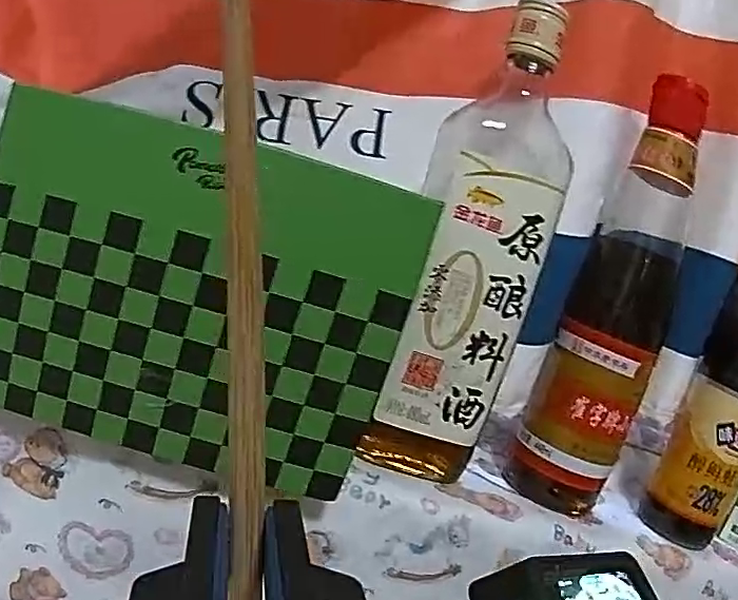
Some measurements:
<question>Is the surface at [35, 574] set back farther from the camera than the surface at [470, 427]?</question>
<answer>No.</answer>
<question>What's the depth to the surface at [31, 7]? Report lengths in centimetres.</question>
<answer>26.5 centimeters.</answer>
<question>Pick the farther one: the surface at [55, 245] or the surface at [150, 556].</question>
<answer>The surface at [150, 556].</answer>
<question>Does the surface at [420, 269] lie farther from the camera than the surface at [159, 63]?</question>
<answer>No.</answer>
<question>Quick check: how far is the surface at [159, 63] from the surface at [150, 556]? Report lengths in centimetres.</question>
<answer>24.6 centimeters.</answer>
<question>Distance of the surface at [470, 427] relative to the surface at [55, 245]? Report lengths in centimetres.</question>
<answer>21.5 centimeters.</answer>
